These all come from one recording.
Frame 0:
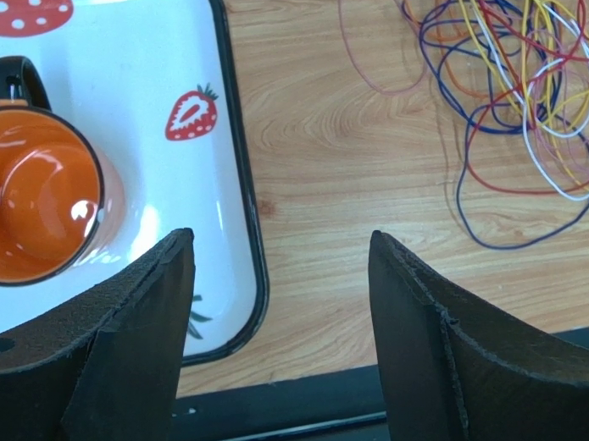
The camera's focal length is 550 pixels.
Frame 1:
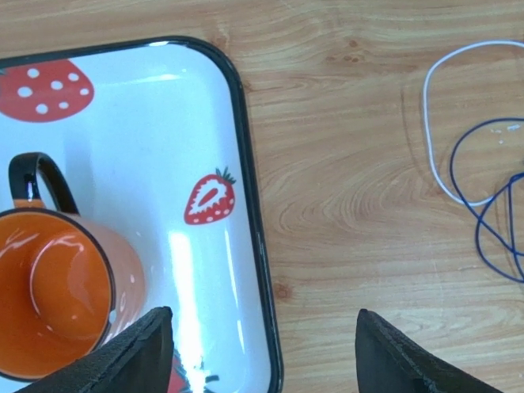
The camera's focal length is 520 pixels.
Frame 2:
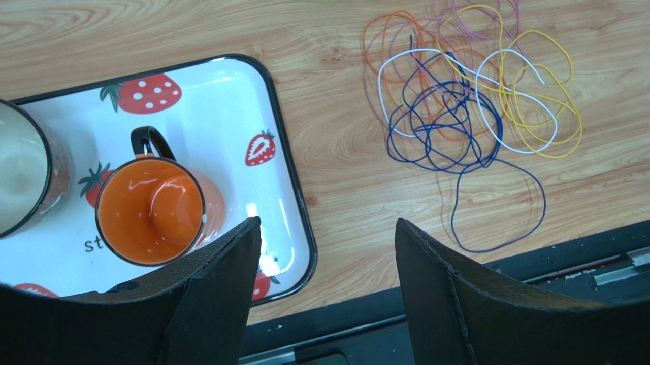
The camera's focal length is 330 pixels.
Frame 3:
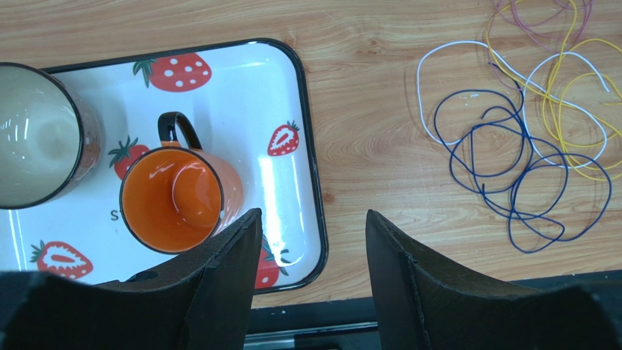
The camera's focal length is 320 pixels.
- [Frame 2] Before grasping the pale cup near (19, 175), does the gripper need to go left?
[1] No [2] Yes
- 2
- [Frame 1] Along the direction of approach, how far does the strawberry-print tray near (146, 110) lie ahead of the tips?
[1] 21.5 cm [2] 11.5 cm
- 1
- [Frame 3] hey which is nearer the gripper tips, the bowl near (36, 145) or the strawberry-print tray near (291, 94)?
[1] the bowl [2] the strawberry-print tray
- 2
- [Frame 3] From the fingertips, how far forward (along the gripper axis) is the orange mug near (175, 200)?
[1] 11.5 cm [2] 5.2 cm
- 1
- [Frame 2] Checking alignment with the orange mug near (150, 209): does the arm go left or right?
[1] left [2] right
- 1
